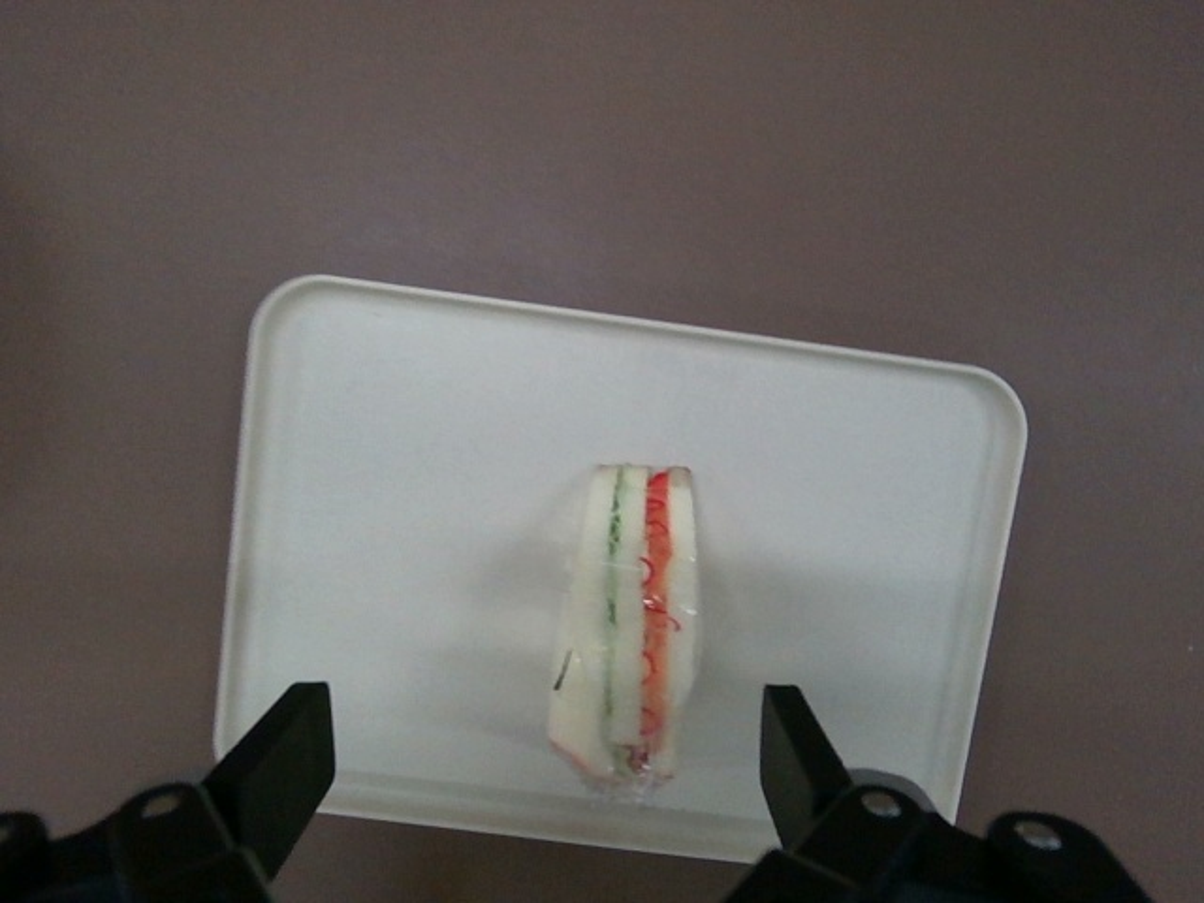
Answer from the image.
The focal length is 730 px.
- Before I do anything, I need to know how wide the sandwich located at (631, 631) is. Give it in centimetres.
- approx. 6.1 centimetres
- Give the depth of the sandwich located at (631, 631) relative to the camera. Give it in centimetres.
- approx. 29.5 centimetres
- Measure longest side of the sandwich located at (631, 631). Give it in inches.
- approx. 5.6 inches
